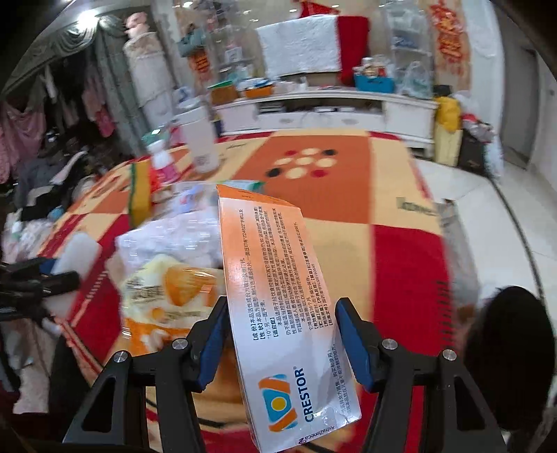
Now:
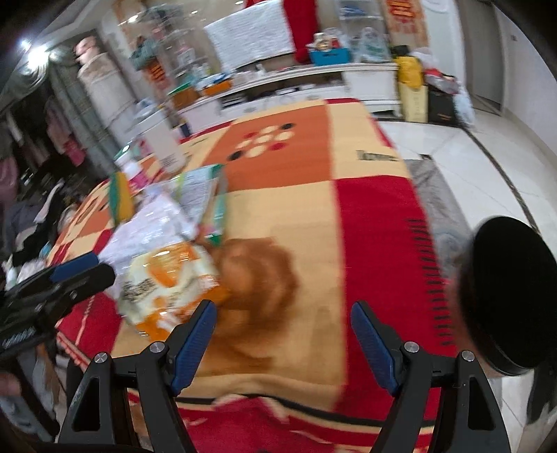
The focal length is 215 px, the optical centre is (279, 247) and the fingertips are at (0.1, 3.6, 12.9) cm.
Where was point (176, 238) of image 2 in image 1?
[207, 257]
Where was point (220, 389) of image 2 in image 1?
[230, 415]
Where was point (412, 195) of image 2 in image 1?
[443, 255]
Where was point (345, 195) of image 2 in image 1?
[381, 244]
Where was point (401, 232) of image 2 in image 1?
[429, 293]
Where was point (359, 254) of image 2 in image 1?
[388, 310]
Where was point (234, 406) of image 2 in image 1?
[242, 434]
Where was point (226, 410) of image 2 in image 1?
[235, 436]
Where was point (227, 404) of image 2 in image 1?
[236, 432]
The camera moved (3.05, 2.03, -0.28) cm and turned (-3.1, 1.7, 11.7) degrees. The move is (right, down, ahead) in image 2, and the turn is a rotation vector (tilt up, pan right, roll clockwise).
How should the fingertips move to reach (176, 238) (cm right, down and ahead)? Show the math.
Match in image 1: (207, 257)
Lens distortion: too large to triangulate
Estimated depth ≈ 21.7 cm
Right of the camera ≈ -11.3 cm
Down from the camera ≈ -1.1 cm
Offset = (right, down, depth) - fingertips = (-11.3, -1.1, 21.7) - (0.1, 3.6, 12.9) = (-11.4, -4.7, 8.8) cm
Would closing now pinch that exact spot? no
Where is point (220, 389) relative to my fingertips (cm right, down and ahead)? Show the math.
Match in image 1: (230, 415)
Lens distortion: too large to triangulate
Estimated depth ≈ 13.3 cm
Right of the camera ≈ -4.5 cm
Down from the camera ≈ 10.7 cm
Offset = (right, down, depth) - fingertips = (-4.5, 10.7, 13.3) - (0.1, 3.6, 12.9) = (-4.6, 7.1, 0.4) cm
Would closing now pinch that exact spot? no
